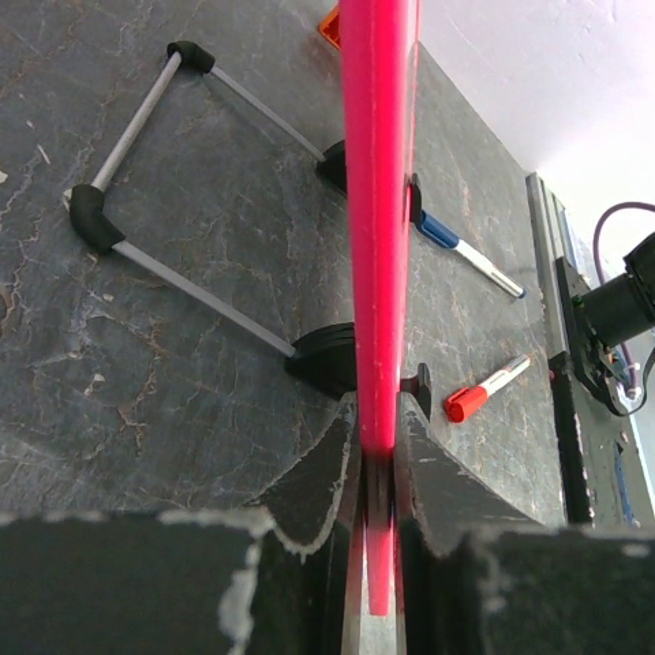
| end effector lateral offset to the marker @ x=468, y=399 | Right by 5 cm. |
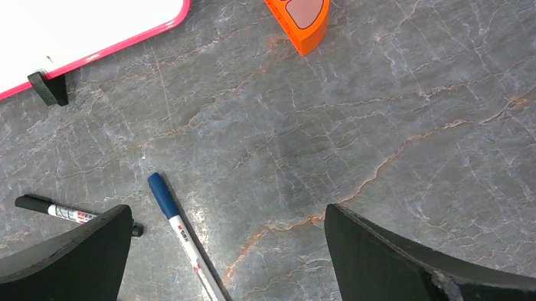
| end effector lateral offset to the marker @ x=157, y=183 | Left by 6 cm. |
